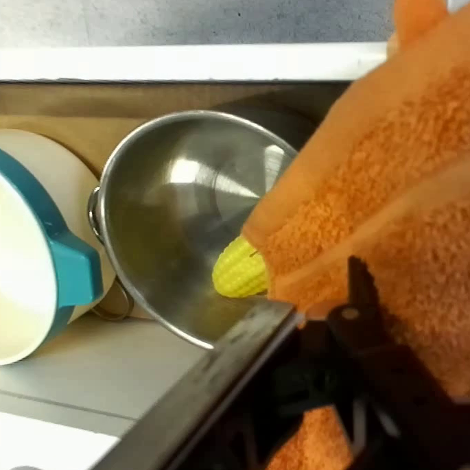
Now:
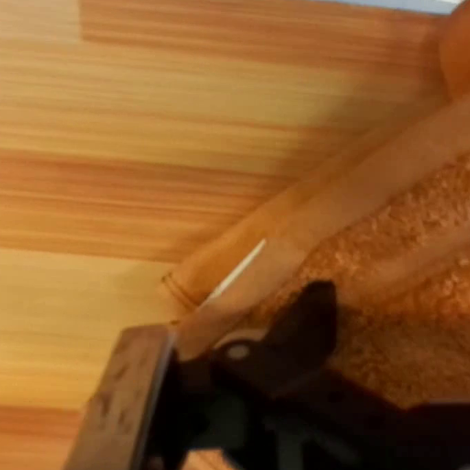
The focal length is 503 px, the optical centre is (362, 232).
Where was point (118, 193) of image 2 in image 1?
out of view
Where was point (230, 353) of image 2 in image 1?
on the gripper
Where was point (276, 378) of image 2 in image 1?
on the gripper
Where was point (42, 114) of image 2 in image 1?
out of view
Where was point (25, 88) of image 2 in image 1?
out of view
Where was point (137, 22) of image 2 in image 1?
out of view
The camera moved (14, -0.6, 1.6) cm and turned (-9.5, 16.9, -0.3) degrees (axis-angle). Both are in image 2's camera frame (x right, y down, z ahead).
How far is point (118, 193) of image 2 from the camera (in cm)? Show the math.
Same point in image 1: out of view, so can't triangulate
Depth ≈ 14.7 cm
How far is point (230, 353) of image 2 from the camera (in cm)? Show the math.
Same point in image 1: it moves with the camera, so can't triangulate
Depth ≈ 10.9 cm
